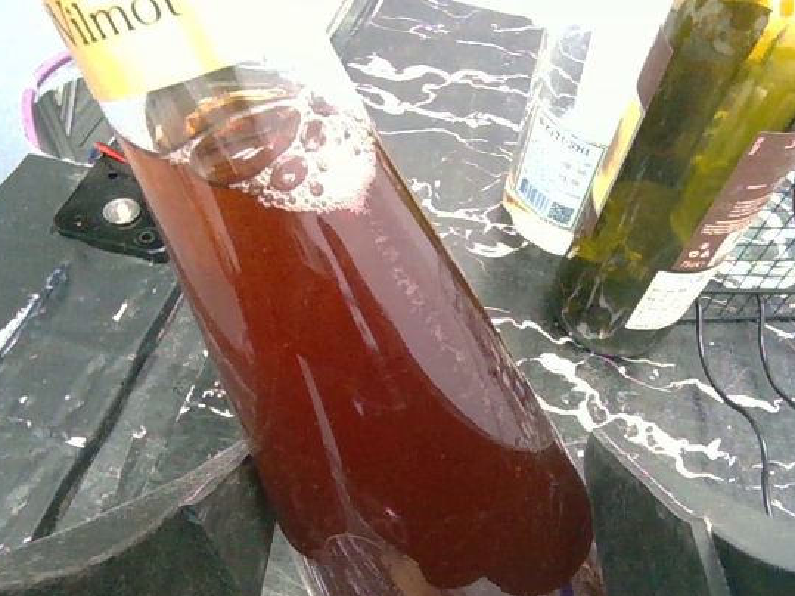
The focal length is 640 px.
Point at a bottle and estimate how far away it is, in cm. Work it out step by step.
Position in the image: (422, 483)
Edges: (228, 392), (466, 286)
Apparent size = √((466 − 228)² + (392 − 286)²) = 261 px
Physical size ≈ 4.2 cm
Distance from the camera = focal length × physical size ÷ apparent size = 640 × 4.2 ÷ 261 = 10.3 cm
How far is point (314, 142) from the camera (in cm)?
8.3
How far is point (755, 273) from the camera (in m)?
0.398
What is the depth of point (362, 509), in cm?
10.8
